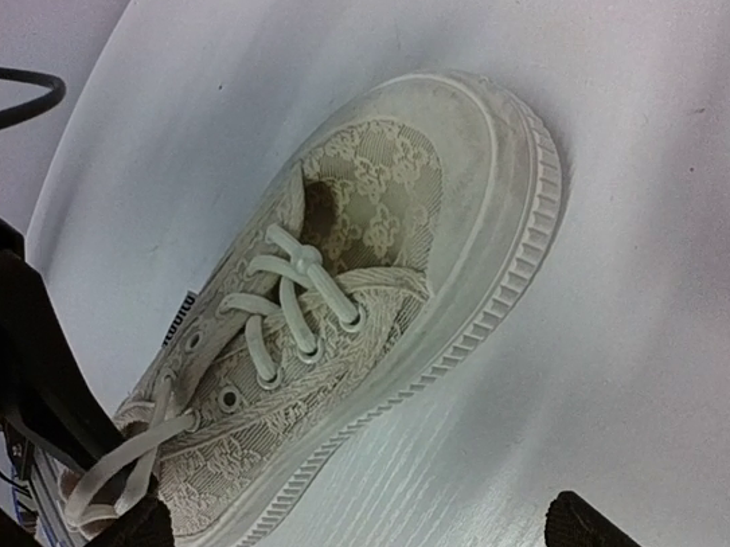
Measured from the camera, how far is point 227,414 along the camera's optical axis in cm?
14.0

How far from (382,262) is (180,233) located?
0.619ft

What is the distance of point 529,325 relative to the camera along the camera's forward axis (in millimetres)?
155

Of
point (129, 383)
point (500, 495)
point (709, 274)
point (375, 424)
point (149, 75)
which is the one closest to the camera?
point (709, 274)

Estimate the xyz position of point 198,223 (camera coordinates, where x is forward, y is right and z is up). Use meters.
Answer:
(0.270, -0.102, 0.031)

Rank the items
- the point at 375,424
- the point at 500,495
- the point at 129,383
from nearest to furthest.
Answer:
the point at 500,495 < the point at 375,424 < the point at 129,383

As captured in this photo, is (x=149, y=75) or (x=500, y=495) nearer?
(x=500, y=495)

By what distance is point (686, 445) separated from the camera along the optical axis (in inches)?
4.59

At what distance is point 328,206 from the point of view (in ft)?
0.501

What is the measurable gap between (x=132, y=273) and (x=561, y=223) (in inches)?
11.12

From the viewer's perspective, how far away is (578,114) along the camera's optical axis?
0.158m

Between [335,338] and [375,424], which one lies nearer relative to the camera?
[335,338]

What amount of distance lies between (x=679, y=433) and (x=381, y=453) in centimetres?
11.2

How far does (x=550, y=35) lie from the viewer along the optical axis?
6.67 inches

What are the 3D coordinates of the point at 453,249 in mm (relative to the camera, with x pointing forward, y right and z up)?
(127, 25, 7)

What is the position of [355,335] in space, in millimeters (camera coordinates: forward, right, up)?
(134, -3, -18)

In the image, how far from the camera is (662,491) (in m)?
0.117

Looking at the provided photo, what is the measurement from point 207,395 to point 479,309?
0.091 m

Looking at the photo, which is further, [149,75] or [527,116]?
[149,75]

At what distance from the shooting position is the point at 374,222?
143 mm

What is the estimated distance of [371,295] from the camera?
0.134 meters

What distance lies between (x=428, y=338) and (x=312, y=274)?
0.130 feet

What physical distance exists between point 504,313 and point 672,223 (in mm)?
68
